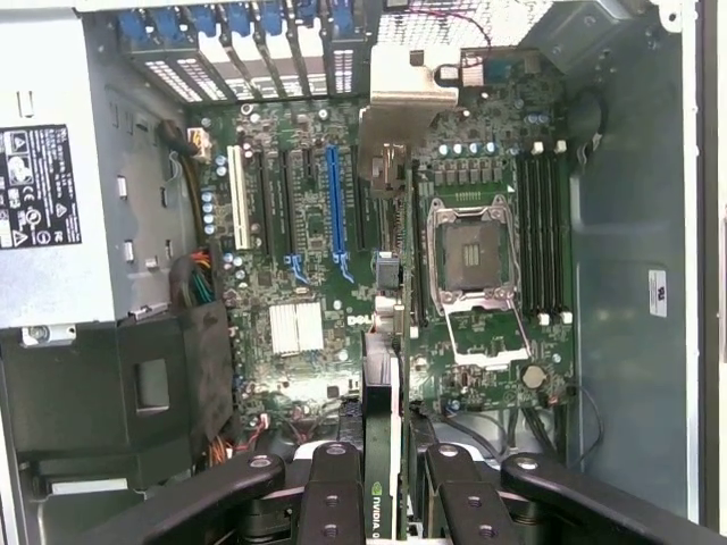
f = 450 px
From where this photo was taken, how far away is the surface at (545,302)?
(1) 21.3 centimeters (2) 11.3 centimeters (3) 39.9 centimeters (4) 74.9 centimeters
3
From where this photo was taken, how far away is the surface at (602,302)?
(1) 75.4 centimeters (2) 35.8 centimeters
2
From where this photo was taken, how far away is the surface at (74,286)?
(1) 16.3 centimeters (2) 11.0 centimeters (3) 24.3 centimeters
3
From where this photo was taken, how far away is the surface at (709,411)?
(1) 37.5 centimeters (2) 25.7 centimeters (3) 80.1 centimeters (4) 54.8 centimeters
2
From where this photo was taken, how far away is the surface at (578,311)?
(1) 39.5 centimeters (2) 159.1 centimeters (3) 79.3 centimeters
1
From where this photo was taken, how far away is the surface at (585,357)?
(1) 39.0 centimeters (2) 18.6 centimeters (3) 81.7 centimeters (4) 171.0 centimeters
1
